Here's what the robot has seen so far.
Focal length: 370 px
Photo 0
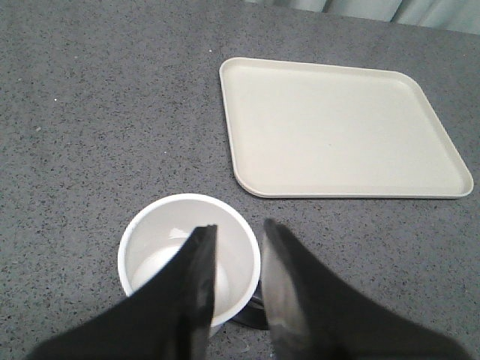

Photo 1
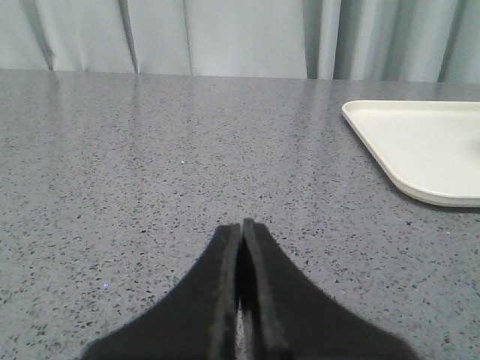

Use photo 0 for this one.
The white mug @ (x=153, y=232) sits 0.282 m from the camera.
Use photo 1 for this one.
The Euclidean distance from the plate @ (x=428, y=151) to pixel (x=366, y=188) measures 0.105 m.
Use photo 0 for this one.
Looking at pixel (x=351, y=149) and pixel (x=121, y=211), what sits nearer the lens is pixel (x=121, y=211).
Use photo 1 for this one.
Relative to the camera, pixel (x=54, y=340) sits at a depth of 0.165 m.
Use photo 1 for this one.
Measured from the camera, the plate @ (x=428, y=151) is 0.351 m away.
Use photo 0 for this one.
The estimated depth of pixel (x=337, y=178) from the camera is 0.425 m.
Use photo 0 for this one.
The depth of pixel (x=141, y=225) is 0.259 m.
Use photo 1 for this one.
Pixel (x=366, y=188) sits 0.288 m from the camera.
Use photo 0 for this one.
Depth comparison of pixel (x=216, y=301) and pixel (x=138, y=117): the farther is pixel (x=138, y=117).
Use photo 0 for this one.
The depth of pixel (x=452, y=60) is 0.640 m.
